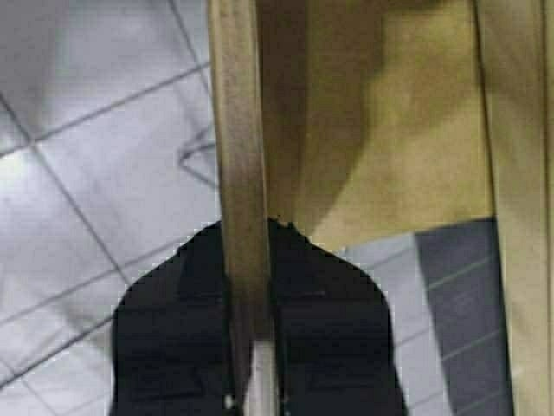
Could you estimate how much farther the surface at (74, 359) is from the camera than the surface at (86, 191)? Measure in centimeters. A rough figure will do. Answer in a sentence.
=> The gap is 17 centimeters.
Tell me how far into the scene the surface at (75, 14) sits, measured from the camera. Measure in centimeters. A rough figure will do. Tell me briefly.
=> Looks like 76 centimeters.
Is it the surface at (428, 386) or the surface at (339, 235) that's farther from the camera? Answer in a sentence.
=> The surface at (428, 386) is farther.
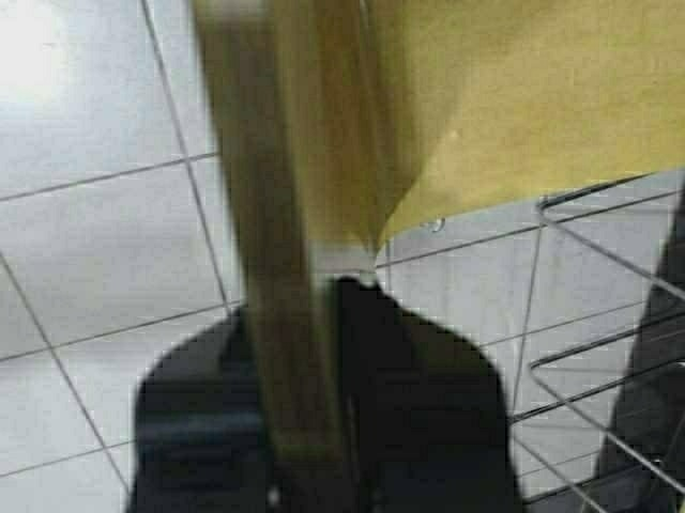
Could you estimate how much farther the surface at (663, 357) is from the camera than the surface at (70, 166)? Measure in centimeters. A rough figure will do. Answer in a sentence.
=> The gap is 67 centimeters.
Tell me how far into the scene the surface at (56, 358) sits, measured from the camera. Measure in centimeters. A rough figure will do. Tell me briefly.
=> Looks like 95 centimeters.
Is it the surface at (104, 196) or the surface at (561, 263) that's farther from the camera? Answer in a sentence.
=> The surface at (561, 263) is farther.
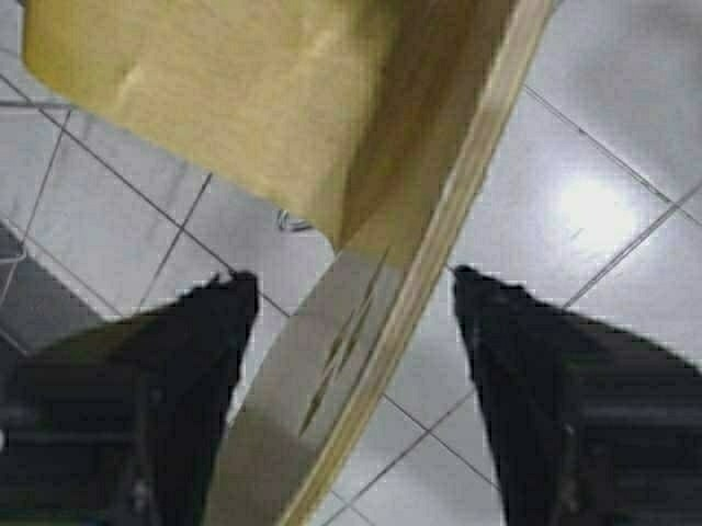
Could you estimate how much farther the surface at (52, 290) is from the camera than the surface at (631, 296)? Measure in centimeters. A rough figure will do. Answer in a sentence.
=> The gap is 39 centimeters.
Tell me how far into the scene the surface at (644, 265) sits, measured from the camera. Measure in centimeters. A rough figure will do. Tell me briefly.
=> Looks like 101 centimeters.
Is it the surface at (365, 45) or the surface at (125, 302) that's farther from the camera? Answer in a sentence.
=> The surface at (125, 302) is farther.
